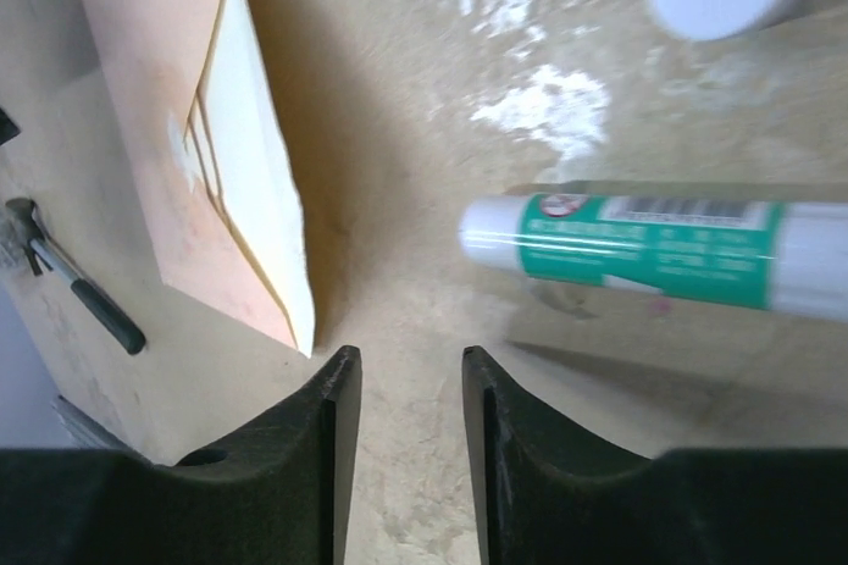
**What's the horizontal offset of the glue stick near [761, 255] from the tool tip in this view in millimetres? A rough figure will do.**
59 millimeters to the right

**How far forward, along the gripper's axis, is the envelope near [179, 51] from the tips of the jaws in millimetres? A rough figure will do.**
roughly 121 millimeters

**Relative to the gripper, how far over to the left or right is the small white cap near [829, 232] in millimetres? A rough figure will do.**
67 millimeters to the right

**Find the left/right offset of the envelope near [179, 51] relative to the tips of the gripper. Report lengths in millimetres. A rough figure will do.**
87 millimeters to the left

